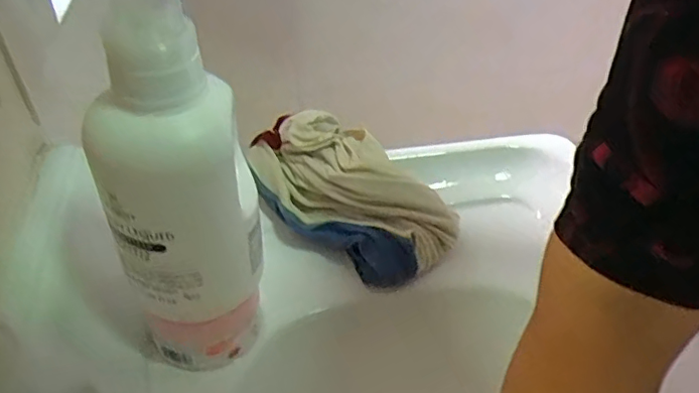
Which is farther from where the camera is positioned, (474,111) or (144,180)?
(474,111)

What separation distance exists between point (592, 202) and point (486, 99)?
56.42 inches

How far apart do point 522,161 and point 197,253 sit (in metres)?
0.342

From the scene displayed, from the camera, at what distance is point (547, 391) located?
31.2 centimetres

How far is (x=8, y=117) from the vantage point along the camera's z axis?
39.6 centimetres

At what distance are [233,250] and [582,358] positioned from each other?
8.31 inches

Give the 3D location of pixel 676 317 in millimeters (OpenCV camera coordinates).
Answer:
(161, 60, 285)

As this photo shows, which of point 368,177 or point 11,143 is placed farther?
point 368,177

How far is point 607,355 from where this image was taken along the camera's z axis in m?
0.300

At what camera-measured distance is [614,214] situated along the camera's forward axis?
25.3 centimetres

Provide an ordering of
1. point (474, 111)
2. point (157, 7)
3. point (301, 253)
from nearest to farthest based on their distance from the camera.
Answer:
point (157, 7) → point (301, 253) → point (474, 111)

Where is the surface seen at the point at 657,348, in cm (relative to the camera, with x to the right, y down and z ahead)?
(15.5, 7.7, 29.3)

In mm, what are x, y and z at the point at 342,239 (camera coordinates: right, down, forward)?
(-6, 36, 491)

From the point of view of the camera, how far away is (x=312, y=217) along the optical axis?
51.3 centimetres

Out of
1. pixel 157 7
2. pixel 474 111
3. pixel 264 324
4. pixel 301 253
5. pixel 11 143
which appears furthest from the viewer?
pixel 474 111

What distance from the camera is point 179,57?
29.5cm

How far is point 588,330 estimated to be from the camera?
0.983 ft

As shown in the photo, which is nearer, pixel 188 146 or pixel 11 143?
pixel 188 146

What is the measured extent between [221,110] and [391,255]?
0.700ft

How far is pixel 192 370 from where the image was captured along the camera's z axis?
42.4cm

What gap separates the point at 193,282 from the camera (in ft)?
1.176

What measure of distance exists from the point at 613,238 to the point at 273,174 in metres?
0.330
